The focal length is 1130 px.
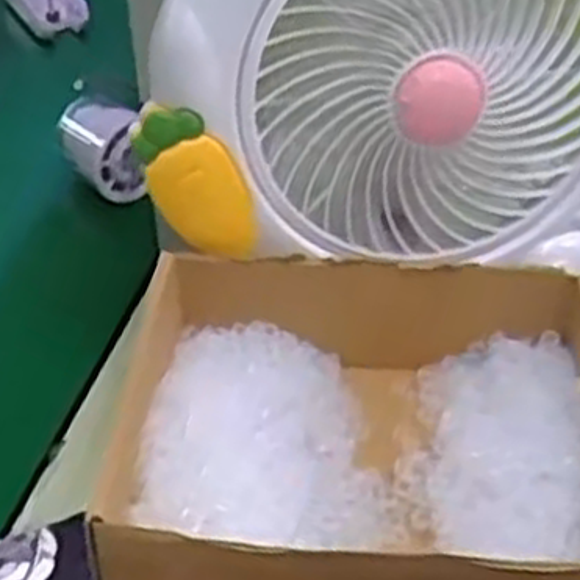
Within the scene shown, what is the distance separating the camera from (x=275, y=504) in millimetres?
497

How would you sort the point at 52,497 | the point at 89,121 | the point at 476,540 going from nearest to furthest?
1. the point at 476,540
2. the point at 52,497
3. the point at 89,121

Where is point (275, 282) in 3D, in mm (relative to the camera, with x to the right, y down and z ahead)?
(-7, -4, 553)

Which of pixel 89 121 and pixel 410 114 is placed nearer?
pixel 410 114

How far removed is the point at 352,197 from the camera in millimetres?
566

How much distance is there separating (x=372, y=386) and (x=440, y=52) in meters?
0.17

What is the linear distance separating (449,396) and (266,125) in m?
0.16

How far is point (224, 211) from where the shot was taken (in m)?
0.55

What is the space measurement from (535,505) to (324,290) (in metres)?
0.15

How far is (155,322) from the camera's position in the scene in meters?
0.55

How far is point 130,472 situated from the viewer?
49.8 centimetres

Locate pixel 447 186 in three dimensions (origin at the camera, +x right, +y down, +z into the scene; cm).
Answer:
(8.0, -5.3, 57.2)

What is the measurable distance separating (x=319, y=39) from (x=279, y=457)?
0.19 m

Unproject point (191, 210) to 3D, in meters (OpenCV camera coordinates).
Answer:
(-0.048, -0.039, 0.541)

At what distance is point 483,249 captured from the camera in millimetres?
592

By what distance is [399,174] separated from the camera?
559 millimetres

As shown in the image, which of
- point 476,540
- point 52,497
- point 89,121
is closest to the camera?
point 476,540

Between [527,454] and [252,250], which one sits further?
[252,250]

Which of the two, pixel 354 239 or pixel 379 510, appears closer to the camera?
pixel 379 510

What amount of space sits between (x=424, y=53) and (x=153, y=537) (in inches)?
9.92

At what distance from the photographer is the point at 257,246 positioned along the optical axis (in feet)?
1.83

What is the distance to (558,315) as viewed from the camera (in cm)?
55.4

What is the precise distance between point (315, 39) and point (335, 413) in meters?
0.18
